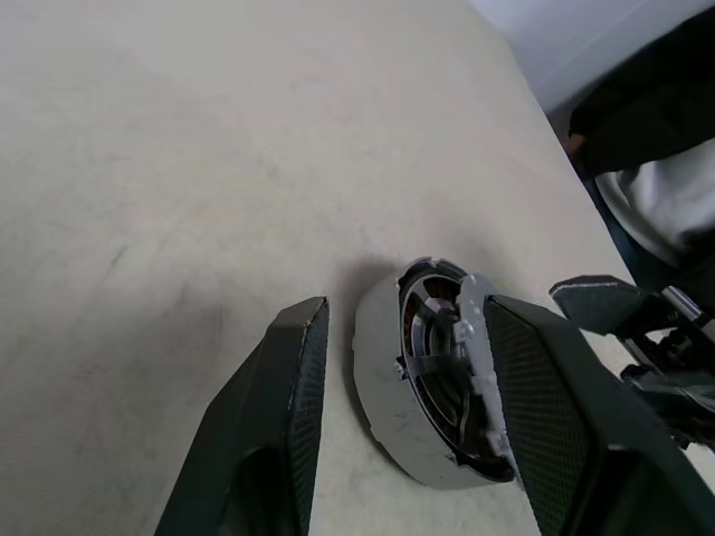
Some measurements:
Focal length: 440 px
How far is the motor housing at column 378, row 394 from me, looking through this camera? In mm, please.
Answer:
149 millimetres.
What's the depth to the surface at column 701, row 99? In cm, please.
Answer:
80.6 centimetres.
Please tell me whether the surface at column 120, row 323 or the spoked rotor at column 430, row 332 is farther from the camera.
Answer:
The spoked rotor at column 430, row 332.
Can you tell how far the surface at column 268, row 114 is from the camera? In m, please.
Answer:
0.205 metres.
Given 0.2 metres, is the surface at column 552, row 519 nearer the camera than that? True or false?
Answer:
True.
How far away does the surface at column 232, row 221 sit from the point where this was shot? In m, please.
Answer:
0.161 metres.
